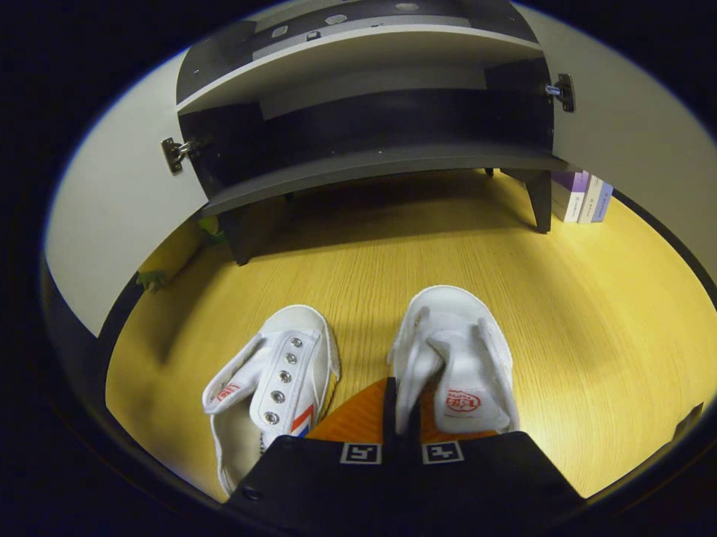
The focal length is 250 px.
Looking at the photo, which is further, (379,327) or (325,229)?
(325,229)

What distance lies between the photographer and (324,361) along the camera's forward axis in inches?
6.79

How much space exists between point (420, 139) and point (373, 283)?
254 mm

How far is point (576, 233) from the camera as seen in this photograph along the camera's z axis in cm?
24.6

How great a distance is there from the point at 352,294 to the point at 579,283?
27.2cm

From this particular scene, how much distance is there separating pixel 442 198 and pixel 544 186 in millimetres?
196

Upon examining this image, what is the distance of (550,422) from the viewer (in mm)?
98

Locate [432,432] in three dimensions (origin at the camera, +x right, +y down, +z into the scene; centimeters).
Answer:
(2.8, 8.0, 7.5)

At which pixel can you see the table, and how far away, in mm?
(591,312), 154 mm

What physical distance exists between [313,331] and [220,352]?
6.23 inches

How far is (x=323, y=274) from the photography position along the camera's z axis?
309mm

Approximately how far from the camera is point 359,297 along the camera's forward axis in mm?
262

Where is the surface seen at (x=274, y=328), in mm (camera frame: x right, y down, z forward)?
(-76, 59, 196)

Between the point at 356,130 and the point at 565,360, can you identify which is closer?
the point at 565,360

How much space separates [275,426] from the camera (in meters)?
0.107

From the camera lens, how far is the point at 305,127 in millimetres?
448

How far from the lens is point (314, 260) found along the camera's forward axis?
337mm

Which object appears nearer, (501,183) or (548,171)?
(548,171)
